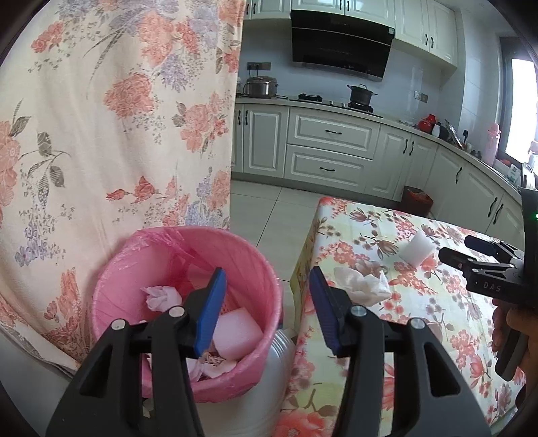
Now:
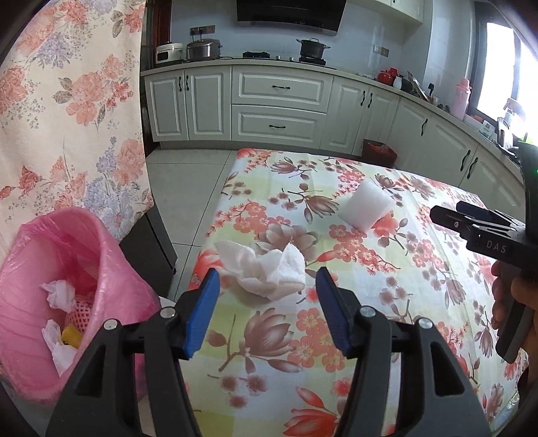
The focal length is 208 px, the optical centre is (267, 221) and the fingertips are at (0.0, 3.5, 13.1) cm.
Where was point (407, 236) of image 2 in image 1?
[442, 272]
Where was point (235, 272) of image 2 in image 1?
[347, 287]
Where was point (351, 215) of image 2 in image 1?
[407, 256]
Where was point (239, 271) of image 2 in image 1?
[349, 287]
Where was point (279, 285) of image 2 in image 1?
[377, 295]
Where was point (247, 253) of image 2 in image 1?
[357, 275]
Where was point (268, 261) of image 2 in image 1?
[370, 280]
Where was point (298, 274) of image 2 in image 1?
[387, 289]
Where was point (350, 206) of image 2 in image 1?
[407, 249]
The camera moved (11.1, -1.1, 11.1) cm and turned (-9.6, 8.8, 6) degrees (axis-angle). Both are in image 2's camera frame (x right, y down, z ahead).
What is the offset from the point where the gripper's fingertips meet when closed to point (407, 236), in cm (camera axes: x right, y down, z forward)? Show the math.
Same point in image 1: (442, 272)
Lens distortion: too large to triangulate
Depth ≈ 27.8 cm
Right of the camera ≈ 22.4 cm
Down from the camera ≈ 2.4 cm
From the fingertips = (right, down, depth) - fingertips = (22.4, 2.4, 27.8) - (0.0, 3.5, 13.1) = (22.4, -1.1, 14.7) cm
Would closing now pinch that exact spot? no
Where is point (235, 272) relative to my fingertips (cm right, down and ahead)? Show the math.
Same point in image 1: (347, 287)
Lens distortion: too large to triangulate
Depth ≈ 19.7 cm
Right of the camera = (x - centre x) × depth / focal length = (235 - 267) × 19.7 / 208 = -3.0 cm
Down from the camera = (y - centre y) × depth / focal length = (272 - 221) × 19.7 / 208 = 4.8 cm
From the fingertips = (right, down, depth) - fingertips = (-3.0, 4.8, 19.7) - (0.0, 3.5, 13.1) = (-3.0, 1.3, 6.6) cm
Would closing now pinch that exact spot? no
